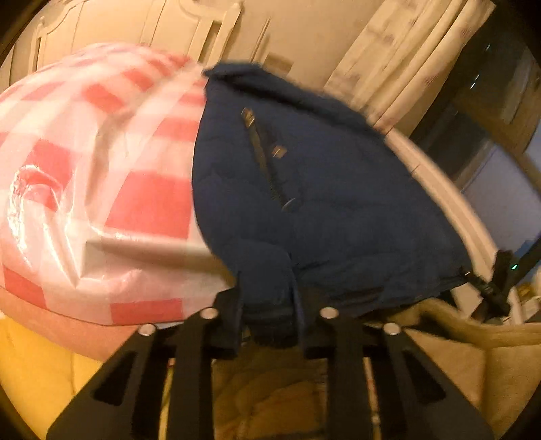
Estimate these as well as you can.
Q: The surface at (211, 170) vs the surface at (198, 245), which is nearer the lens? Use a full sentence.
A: Of the surface at (211, 170) and the surface at (198, 245), the shallower in depth is the surface at (198, 245).
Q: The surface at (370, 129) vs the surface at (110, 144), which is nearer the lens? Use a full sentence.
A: Of the surface at (370, 129) and the surface at (110, 144), the shallower in depth is the surface at (110, 144).
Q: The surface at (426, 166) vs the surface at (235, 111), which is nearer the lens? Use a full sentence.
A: Of the surface at (426, 166) and the surface at (235, 111), the shallower in depth is the surface at (235, 111).
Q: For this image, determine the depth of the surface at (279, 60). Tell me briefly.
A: The depth of the surface at (279, 60) is 39.5 in.
